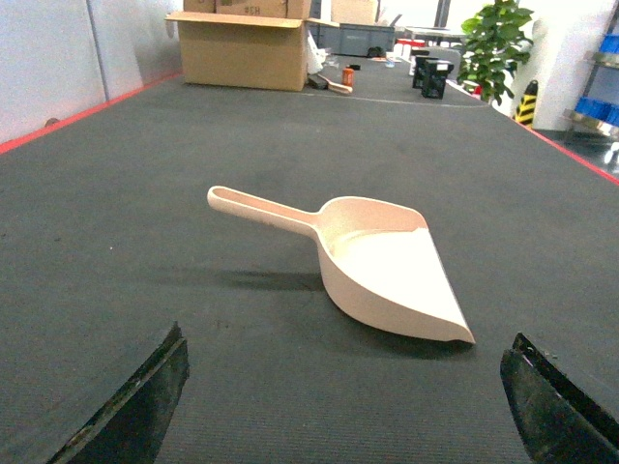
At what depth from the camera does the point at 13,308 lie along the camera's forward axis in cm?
39.0

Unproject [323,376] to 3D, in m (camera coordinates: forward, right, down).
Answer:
(0.343, 0.004, 0.122)

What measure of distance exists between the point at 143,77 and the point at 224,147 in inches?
31.44

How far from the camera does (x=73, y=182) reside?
662 mm

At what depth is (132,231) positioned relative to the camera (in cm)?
53.0

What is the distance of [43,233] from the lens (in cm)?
51.2

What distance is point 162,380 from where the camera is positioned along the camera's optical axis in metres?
0.086

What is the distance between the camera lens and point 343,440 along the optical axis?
295 millimetres

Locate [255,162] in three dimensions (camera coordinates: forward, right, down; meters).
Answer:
(0.802, -0.131, -0.158)

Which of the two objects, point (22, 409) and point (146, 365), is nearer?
point (146, 365)

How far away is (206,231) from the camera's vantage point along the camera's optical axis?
0.541m

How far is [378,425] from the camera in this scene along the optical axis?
0.307 m

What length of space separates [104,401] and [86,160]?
81.8 centimetres

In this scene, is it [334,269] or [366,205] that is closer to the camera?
[334,269]

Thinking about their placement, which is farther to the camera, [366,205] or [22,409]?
[366,205]

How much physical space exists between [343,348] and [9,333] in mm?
318

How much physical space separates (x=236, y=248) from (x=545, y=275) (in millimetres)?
405
